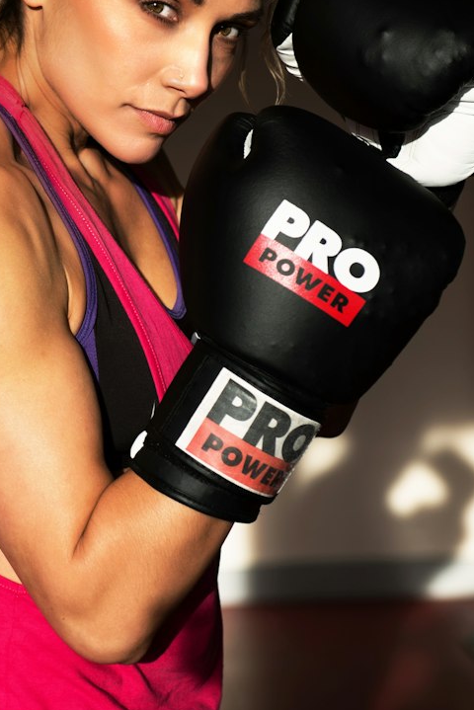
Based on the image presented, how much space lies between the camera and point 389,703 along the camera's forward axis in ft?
12.5

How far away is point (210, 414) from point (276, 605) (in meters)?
3.75

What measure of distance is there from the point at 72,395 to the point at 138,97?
11.6 inches

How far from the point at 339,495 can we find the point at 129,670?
11.8ft

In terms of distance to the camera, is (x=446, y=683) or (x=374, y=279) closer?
(x=374, y=279)

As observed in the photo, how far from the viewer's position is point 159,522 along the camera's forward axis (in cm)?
100

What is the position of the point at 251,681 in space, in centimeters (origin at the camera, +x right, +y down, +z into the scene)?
(4, 94, 398)

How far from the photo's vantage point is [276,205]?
1.08 meters

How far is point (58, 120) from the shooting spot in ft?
4.22

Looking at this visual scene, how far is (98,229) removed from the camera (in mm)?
1158

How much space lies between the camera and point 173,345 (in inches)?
48.7

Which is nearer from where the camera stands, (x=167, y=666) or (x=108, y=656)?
(x=108, y=656)

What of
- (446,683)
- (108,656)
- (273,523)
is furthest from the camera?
(273,523)

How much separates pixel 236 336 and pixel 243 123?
215 millimetres

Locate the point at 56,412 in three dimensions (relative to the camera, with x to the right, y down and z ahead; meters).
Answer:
(-0.13, 0.04, 0.99)

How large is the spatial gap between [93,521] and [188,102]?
1.26 feet

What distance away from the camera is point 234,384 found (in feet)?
3.50

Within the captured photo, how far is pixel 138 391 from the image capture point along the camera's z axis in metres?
1.18

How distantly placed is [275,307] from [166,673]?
0.37 m

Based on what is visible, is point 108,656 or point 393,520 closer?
point 108,656

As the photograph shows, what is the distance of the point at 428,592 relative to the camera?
15.8ft

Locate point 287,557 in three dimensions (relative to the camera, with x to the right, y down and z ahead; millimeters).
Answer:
(173, 694, 4755)

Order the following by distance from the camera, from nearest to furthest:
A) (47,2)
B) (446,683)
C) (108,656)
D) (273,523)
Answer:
(108,656) → (47,2) → (446,683) → (273,523)
